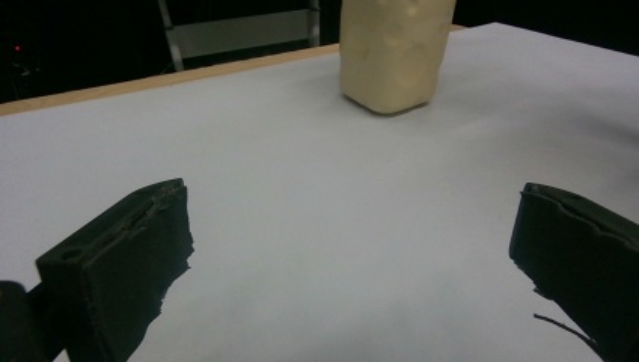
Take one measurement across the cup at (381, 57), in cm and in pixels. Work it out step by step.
Physical size ~ 9.6 cm
Opposite edges: (341, 57), (442, 57)
Apparent size = 442 - 341 = 101 px
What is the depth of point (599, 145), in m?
0.287
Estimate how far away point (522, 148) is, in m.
0.282
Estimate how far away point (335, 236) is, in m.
0.205
